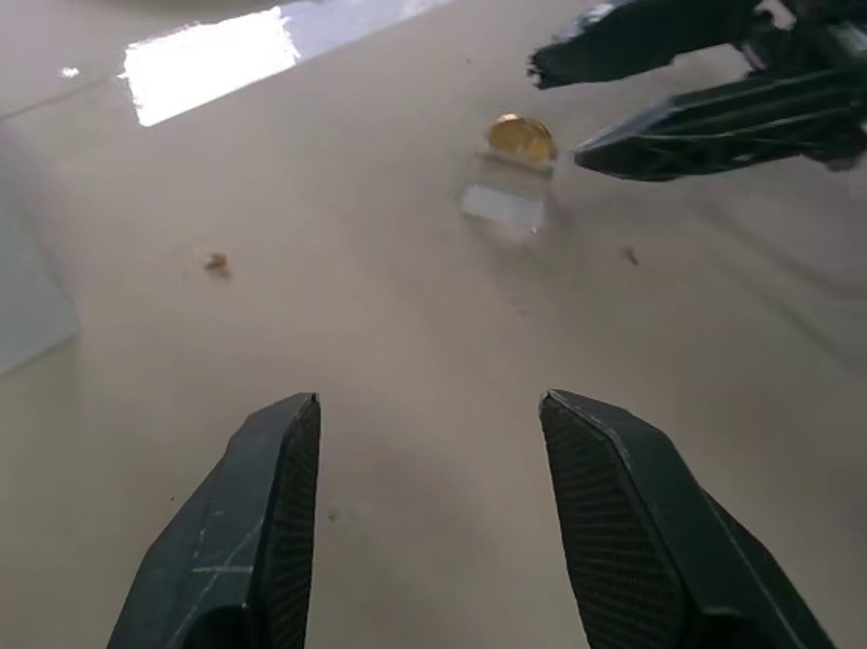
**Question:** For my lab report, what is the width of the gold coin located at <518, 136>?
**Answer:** 1.5 cm

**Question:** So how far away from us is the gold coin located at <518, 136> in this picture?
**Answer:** 24.5 cm

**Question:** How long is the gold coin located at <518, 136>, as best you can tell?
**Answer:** 2.7 cm

